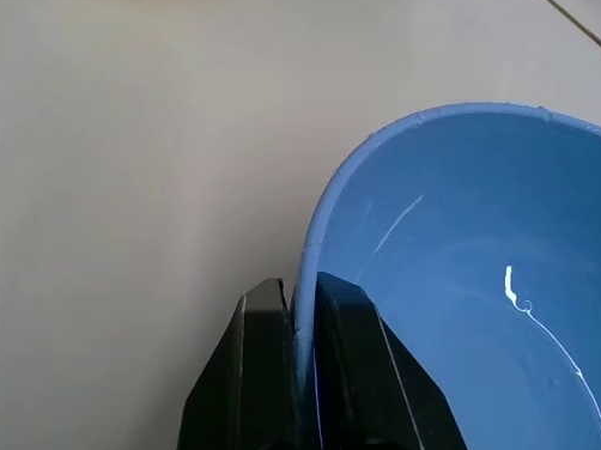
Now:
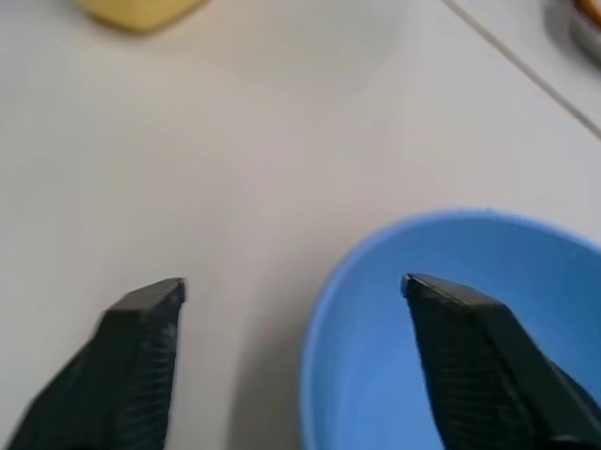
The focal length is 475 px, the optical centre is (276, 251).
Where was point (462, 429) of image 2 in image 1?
on the gripper
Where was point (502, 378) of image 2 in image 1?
on the gripper
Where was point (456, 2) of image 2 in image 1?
out of view
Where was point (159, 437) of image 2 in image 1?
on the gripper
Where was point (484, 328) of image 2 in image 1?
on the gripper
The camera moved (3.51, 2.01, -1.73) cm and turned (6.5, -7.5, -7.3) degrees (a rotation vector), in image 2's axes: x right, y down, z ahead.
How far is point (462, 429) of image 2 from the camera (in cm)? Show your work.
Same point in image 1: it moves with the camera, so can't triangulate
Depth ~ 7.4 cm
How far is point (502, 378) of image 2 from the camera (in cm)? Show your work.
Same point in image 1: it moves with the camera, so can't triangulate
Depth ~ 6.4 cm
